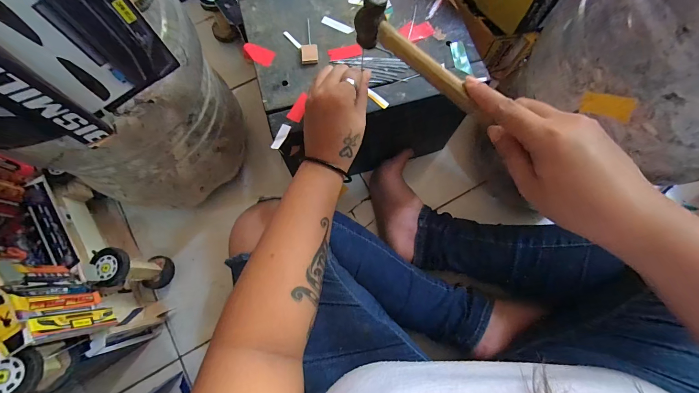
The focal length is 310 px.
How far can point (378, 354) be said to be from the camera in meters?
0.364

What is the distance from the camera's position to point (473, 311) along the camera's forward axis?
447 millimetres

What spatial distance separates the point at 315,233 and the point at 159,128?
20.9cm

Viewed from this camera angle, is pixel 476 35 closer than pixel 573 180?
No

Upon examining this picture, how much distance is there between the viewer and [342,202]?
0.547 metres

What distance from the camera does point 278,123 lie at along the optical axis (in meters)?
0.360

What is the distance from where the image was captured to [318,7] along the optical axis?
40.7 centimetres

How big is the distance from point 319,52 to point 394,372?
1.174ft

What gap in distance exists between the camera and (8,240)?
40.1 centimetres

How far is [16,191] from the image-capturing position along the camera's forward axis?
392mm

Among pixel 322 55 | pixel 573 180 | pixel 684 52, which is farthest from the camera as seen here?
pixel 322 55

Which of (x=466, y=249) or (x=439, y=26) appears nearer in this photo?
(x=439, y=26)

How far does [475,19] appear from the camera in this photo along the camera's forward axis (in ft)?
1.727

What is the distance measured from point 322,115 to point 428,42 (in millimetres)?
192

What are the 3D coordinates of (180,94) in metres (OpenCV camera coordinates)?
(-0.185, -0.112, 0.337)

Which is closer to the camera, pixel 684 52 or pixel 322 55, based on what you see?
pixel 684 52

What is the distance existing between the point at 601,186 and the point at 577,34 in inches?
7.97

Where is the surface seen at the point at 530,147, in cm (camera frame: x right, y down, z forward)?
(12.2, -3.3, 20.7)

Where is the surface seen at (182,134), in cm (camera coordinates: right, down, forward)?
(-20.1, -7.5, 36.9)

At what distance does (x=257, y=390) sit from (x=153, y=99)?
28.4 cm

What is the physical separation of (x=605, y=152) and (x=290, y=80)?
1.053 feet

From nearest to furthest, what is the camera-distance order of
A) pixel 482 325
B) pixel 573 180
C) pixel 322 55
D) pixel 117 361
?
1. pixel 573 180
2. pixel 322 55
3. pixel 482 325
4. pixel 117 361

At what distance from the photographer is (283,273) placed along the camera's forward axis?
0.270 m
